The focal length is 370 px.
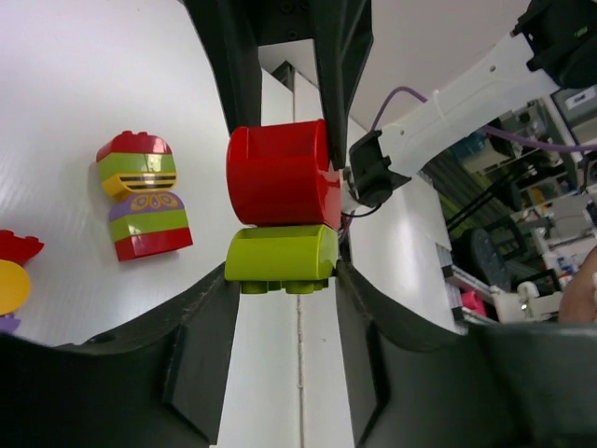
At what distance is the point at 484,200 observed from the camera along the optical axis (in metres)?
3.174

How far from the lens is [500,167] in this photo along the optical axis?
15.881 ft

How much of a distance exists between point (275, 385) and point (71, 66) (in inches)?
16.16

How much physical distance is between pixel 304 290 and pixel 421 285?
73.2 cm

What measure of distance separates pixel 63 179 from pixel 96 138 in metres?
0.061

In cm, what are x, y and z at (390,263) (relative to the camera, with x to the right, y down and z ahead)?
(17.5, 7.8, 72.6)

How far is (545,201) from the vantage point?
11.226 ft

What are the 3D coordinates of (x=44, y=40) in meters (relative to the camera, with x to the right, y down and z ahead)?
(-0.262, -0.187, 0.368)

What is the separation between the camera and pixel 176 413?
77 mm

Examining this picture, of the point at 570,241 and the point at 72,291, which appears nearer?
the point at 72,291

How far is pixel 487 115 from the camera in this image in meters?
0.409

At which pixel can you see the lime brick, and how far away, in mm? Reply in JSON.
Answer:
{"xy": [280, 254], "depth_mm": 116}

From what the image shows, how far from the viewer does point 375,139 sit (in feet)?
1.642

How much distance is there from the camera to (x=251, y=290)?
11.9 cm

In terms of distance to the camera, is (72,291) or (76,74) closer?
(72,291)

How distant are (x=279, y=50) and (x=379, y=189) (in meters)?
0.374

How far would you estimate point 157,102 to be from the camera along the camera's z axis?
0.447m

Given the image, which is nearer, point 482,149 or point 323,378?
point 323,378
